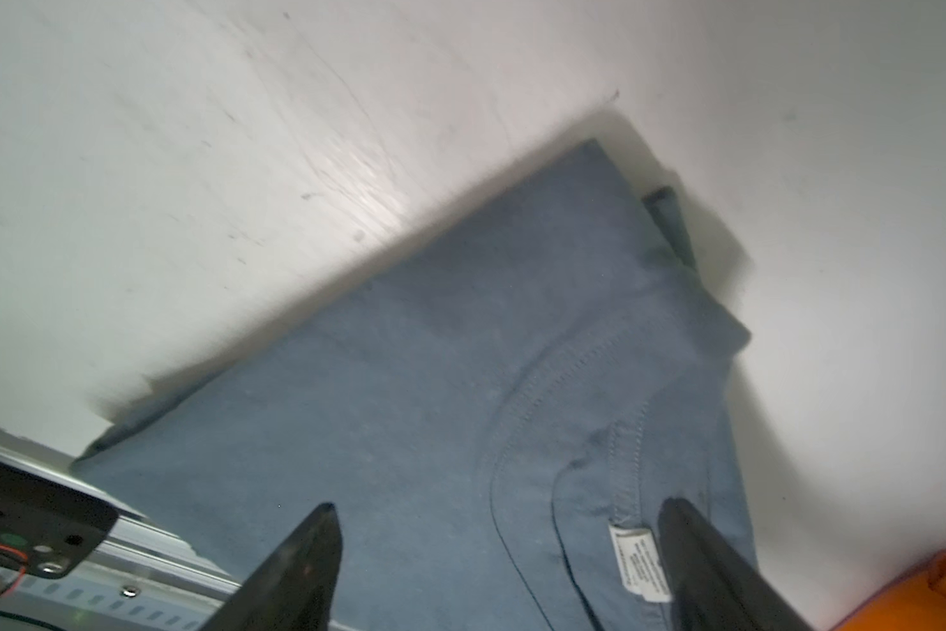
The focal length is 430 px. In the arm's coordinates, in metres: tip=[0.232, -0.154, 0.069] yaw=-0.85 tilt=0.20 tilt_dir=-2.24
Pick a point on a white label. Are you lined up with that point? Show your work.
White label: pixel (642, 574)
Going straight down, the gripper lands at: (499, 340)
Error right in the picture ≈ 0.062 m
Error up in the picture ≈ -0.119 m
Picture right, in the arm's axes = (cos(yaw), sin(yaw)) = (cos(-0.85), sin(-0.85)) = (0.660, -0.751)
Picture up, in the arm's axes = (-sin(yaw), cos(yaw)) = (0.751, 0.660)
Move = error right · picture right + error up · picture up = 0.062 · (0.660, -0.751) + (-0.119) · (0.751, 0.660) = (-0.048, -0.125) m
New position = tip + move = (0.232, -0.154) + (-0.048, -0.125) = (0.184, -0.279) m
Length of the move = √((-0.048)² + (-0.125)²) = 0.134 m
Lined up (within 0.02 m)? 0.134 ≥ 0.02, so no
